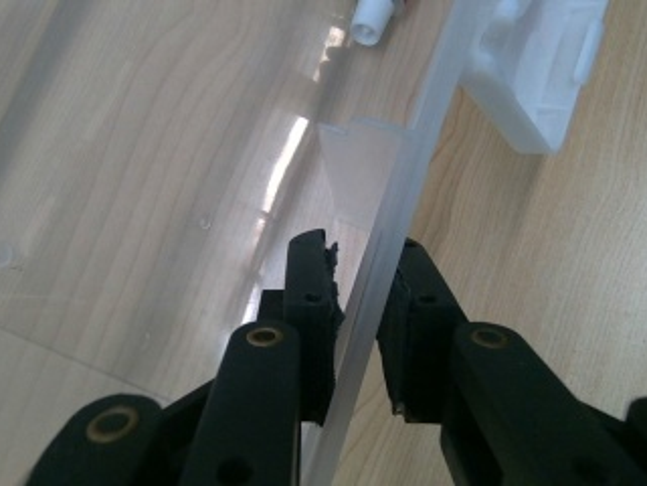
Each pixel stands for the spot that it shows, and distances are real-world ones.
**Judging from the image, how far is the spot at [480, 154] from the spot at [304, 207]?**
7.8 centimetres

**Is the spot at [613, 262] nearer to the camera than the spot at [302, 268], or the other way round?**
The spot at [302, 268]

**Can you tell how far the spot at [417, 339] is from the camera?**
7.8 centimetres

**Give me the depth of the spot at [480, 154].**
18.8 centimetres

